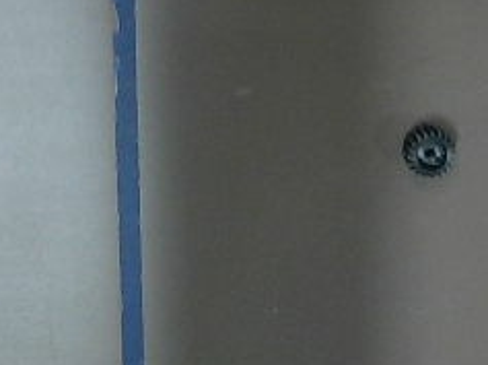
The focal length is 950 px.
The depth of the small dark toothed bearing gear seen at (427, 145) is 41.8 centimetres.
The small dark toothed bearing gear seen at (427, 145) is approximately 2.3 centimetres in width.
